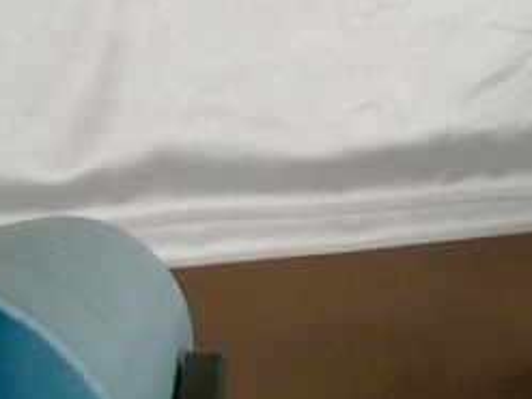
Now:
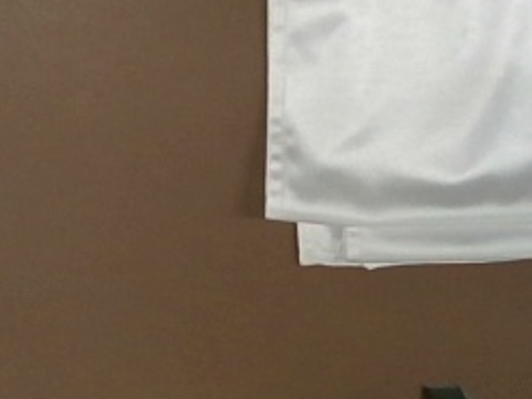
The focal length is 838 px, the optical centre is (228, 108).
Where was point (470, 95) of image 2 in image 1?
[70, 74]
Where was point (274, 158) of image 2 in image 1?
out of view
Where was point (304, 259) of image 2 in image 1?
out of view
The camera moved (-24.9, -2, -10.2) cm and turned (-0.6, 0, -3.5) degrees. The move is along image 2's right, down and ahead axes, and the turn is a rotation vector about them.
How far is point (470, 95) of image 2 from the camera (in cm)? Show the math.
Match in image 1: (70, 74)
Lens distortion: small
Without the rotation = (70, 74) rotated by (0.6, 0, 3.5) degrees = (73, 56)
Parallax in x = 73 - 470 = -397 px
Pixels from centre = 73 - 228 = -155 px
Depth = (focal length * move right - pixels from centre * move ahead) / parallax = (838 * (-24.9) - (-155) * (-10.2)) / (-397) = (-20866.2 - 1581) / (-397) = -22447.2 / (-397) = 56.5 cm
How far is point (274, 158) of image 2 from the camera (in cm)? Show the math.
Match in image 1: out of view, so can't triangulate
Estimated depth ~ 56.7 cm
